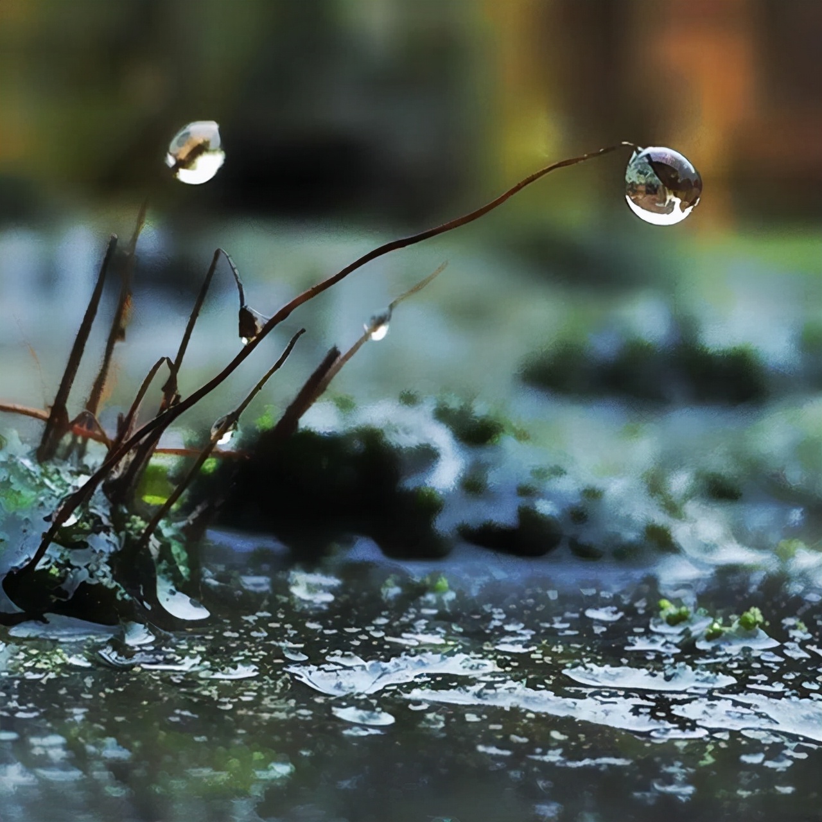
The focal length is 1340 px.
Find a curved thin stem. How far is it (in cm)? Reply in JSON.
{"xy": [266, 329], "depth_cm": 4.6}
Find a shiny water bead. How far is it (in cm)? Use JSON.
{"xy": [662, 185], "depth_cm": 4.4}
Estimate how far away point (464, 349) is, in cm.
6.3
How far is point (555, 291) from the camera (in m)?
0.065
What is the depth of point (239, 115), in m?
0.063
